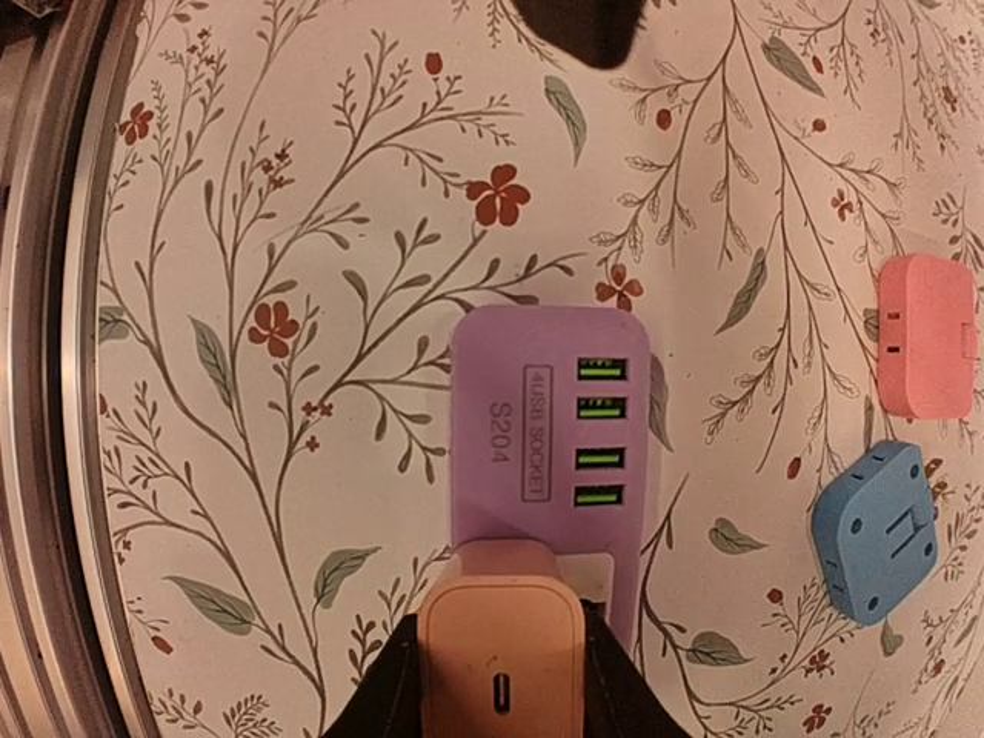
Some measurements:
Along the line the hand is pointing, how far ahead of the fingertips does the purple power strip at 541,417 lie? I need it in millimeters. Return JSON.
Answer: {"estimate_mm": 44}
In the wrist camera's image, what's the vertical gap between the peach plug at 506,608 and the gripper's pointing direction? I need it in millimeters. Return JSON. Use signs: + is up.
Answer: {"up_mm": 19}
How do I reposition the tool tip sideways and up or down so it's aimed at the purple power strip at 541,417? I need it in millimeters. Return JSON. Count left and up as positive.
Answer: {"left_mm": -10, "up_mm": 24}
